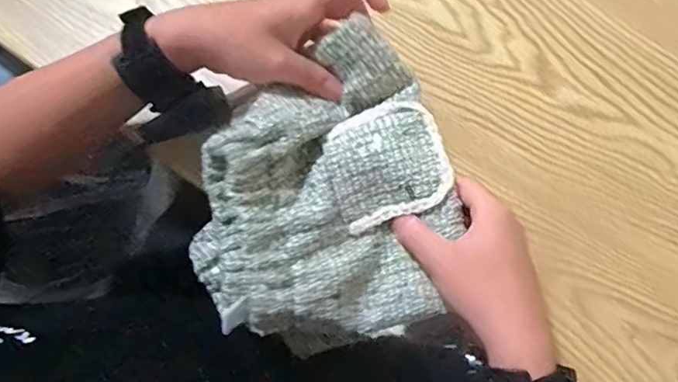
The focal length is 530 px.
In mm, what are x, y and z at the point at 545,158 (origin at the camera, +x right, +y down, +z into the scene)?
(184, -29, 475)

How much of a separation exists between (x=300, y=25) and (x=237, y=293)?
202 millimetres

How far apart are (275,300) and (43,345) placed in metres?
0.20

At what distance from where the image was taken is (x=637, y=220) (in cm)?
46.2

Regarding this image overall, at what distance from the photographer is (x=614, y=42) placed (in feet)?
1.69

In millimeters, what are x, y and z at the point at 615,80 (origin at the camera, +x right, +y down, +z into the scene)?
(258, -103, 500)

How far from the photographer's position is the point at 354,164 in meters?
0.39

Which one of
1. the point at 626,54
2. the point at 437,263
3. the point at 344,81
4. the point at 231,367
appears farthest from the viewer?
the point at 626,54

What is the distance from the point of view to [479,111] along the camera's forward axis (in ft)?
1.60

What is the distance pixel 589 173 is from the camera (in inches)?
18.52

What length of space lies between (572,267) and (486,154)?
0.393 feet

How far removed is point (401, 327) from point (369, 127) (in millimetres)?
153

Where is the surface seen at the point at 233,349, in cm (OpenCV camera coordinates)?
(-9.3, 13.9, 46.5)

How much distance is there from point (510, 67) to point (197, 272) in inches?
13.24

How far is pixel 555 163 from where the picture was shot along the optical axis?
0.47m

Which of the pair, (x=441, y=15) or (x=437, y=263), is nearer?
(x=437, y=263)

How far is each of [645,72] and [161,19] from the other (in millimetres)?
432

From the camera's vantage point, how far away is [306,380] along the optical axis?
1.514 ft

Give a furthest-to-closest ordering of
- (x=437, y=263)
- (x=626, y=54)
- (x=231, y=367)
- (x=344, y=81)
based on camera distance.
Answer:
(x=626, y=54)
(x=231, y=367)
(x=344, y=81)
(x=437, y=263)

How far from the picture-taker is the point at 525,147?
48.0 centimetres

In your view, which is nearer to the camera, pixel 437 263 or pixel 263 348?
pixel 437 263

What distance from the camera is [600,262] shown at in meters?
0.45

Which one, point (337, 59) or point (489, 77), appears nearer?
point (337, 59)
